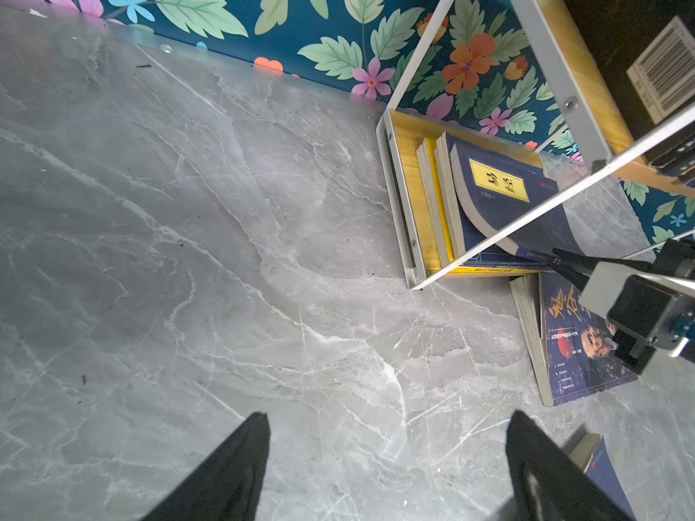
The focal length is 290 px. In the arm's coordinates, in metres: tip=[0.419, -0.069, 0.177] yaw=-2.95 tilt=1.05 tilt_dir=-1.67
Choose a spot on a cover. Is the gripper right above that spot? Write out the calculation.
Cover: pixel (585, 368)
Going straight down, the gripper lands at: (290, 436)
Offset right in the picture ≈ 0.364 m
Offset up in the picture ≈ 0.071 m
Picture right, in the arm's axes = (cos(yaw), sin(yaw)) = (cos(-2.95), sin(-2.95)) = (-0.982, -0.190)
Picture up, in the arm's axes = (-sin(yaw), cos(yaw)) = (0.190, -0.982)
Move = offset right × picture right + offset up × picture up = 0.364 × (-0.982, -0.190) + 0.071 × (0.190, -0.982) = (-0.344, -0.139) m
New position = tip + move = (0.419, -0.069) + (-0.344, -0.139) = (0.075, -0.208) m
Length of the move = √((-0.344)² + (-0.139)²) = 0.371 m
Lined up (within 0.02 m)? 0.371 ≥ 0.02, so no
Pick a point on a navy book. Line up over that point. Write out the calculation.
Navy book: pixel (500, 186)
Going straight down, the gripper lands at: (290, 436)
Offset right in the picture ≈ 0.161 m
Offset up in the picture ≈ 0.212 m
Picture right, in the arm's axes = (cos(yaw), sin(yaw)) = (cos(-2.95), sin(-2.95)) = (-0.982, -0.190)
Picture up, in the arm's axes = (-sin(yaw), cos(yaw)) = (0.190, -0.982)
Move = offset right × picture right + offset up × picture up = 0.161 × (-0.982, -0.190) + 0.212 × (0.190, -0.982) = (-0.118, -0.239) m
New position = tip + move = (0.419, -0.069) + (-0.118, -0.239) = (0.301, -0.308) m
Length of the move = √((-0.118)² + (-0.239)²) = 0.267 m
Lined up already (within 0.02 m)? 0.267 ≥ 0.02, so no
